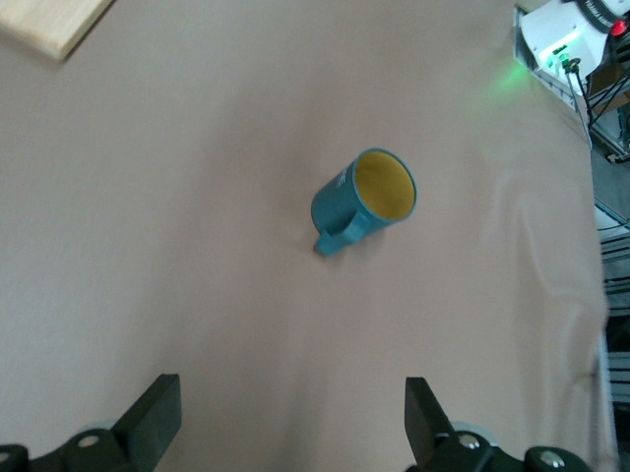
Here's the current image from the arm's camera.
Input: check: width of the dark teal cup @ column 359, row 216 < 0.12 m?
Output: yes
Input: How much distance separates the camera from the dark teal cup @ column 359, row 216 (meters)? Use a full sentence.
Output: The range from the camera to the dark teal cup @ column 359, row 216 is 0.369 m.
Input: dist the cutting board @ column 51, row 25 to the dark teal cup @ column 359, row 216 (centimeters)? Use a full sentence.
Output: The distance of the cutting board @ column 51, row 25 from the dark teal cup @ column 359, row 216 is about 33.7 cm.
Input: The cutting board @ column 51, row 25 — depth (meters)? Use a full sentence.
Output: The cutting board @ column 51, row 25 is at a depth of 0.350 m.
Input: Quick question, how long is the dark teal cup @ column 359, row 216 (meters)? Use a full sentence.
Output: The real-world length of the dark teal cup @ column 359, row 216 comes to approximately 0.117 m.
